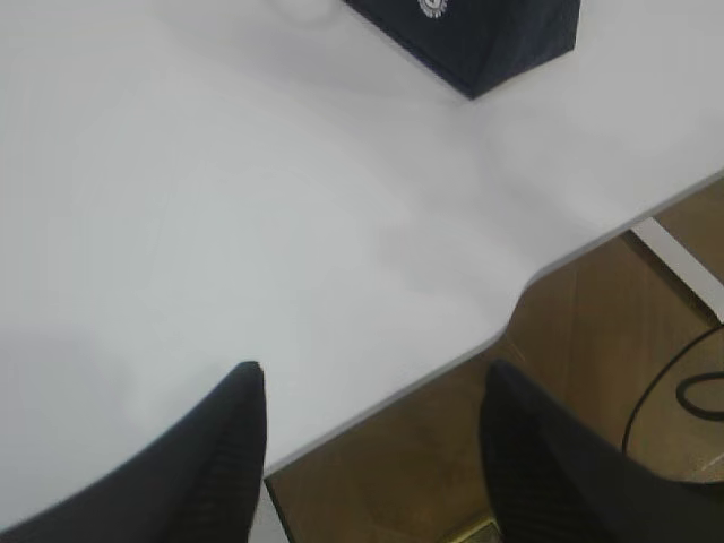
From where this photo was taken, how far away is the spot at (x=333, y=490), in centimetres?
Approx. 105 cm
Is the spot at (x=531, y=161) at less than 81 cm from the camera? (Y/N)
Y
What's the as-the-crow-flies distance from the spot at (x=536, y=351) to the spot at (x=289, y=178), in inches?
Approx. 35 in
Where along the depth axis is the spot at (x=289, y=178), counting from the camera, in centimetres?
Approx. 45 cm
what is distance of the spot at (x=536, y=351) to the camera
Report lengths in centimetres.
Approx. 118 cm
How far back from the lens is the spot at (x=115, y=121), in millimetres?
Approx. 502 mm
